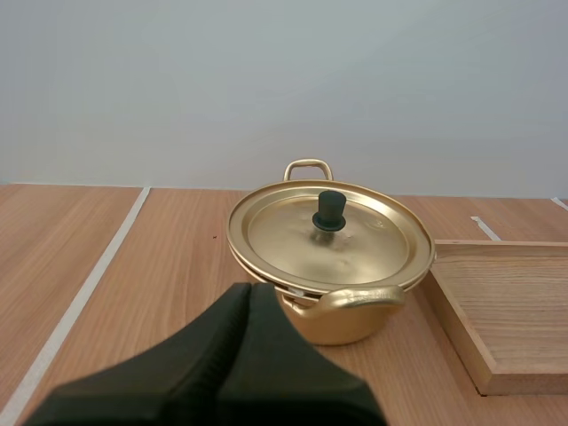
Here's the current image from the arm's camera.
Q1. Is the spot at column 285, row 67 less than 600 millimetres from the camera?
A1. yes

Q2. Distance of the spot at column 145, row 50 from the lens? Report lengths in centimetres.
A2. 38.8 centimetres

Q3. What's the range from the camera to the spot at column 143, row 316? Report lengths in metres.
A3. 0.285 metres

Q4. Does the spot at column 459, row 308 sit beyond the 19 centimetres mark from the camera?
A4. yes

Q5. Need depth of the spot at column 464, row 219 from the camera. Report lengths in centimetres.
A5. 45.9 centimetres

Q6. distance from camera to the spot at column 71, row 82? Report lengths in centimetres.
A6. 40.1 centimetres

